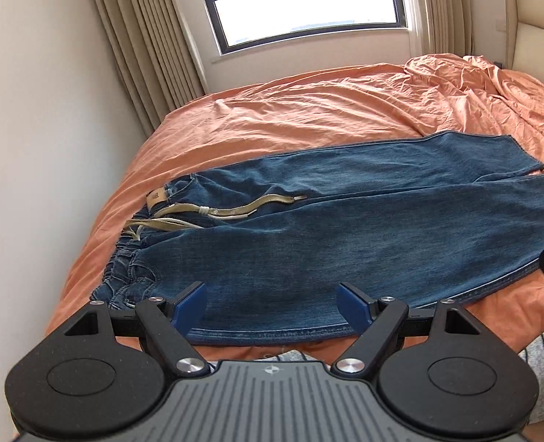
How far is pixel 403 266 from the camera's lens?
1.115 ft

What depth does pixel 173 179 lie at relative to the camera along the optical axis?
0.59 metres

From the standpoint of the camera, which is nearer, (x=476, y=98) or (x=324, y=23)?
(x=476, y=98)

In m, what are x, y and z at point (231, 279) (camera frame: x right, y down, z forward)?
(-0.053, 0.077, 0.353)

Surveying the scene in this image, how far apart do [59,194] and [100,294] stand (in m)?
0.92

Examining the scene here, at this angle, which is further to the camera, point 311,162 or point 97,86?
point 97,86

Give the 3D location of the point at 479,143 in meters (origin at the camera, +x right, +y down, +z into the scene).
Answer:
(0.513, -0.193, 0.513)

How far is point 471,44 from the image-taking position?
4.262ft

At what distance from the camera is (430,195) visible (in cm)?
40.2

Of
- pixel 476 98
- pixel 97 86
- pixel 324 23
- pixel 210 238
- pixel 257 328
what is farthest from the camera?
pixel 324 23

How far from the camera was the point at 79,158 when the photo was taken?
108.8cm

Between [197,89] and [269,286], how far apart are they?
1620mm

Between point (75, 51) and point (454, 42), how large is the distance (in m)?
2.44

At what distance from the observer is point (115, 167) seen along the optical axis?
1.38 metres

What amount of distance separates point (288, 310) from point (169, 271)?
0.595ft

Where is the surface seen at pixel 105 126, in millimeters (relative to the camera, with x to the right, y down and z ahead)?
(-965, -547, 1310)

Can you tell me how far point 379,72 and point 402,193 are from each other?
855 mm

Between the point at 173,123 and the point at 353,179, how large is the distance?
745mm

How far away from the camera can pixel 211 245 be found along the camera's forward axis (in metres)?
0.38

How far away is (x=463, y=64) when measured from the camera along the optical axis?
77.4 cm

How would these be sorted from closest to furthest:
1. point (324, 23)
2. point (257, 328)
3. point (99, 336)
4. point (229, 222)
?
point (99, 336) → point (257, 328) → point (229, 222) → point (324, 23)

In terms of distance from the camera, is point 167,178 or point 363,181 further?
point 167,178

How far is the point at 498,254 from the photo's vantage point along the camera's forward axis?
0.30m
